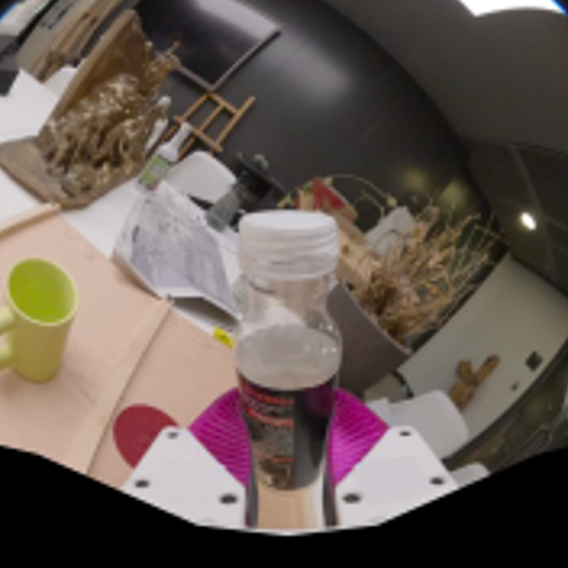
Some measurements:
1. Looking at this photo, is pixel column 127, row 392 or pixel column 327, row 127 farther from where the picture was taken?
pixel column 327, row 127
2. Are the camera and pixel column 285, row 46 separated by more than 1 metre? Yes or no?
yes
3. the depth at pixel column 230, row 456?
0.08 metres
